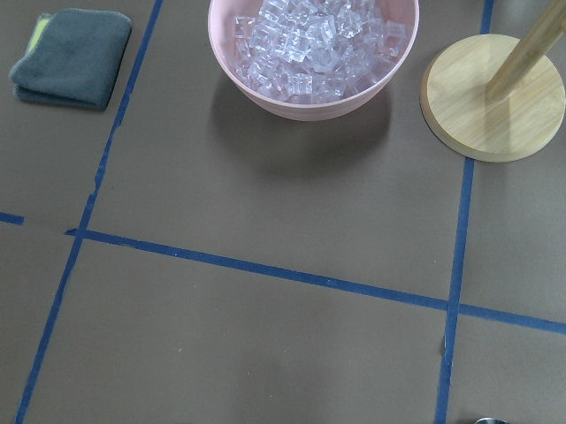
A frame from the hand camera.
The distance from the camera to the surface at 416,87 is 45.6 cm.
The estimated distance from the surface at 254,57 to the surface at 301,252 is 20.5 cm.
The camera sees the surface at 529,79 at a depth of 43.4 cm.
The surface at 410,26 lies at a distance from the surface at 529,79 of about 15.5 cm.
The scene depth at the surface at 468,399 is 37.6 cm.
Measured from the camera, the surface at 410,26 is 38.2 cm away.
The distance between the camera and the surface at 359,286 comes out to 40.9 cm.
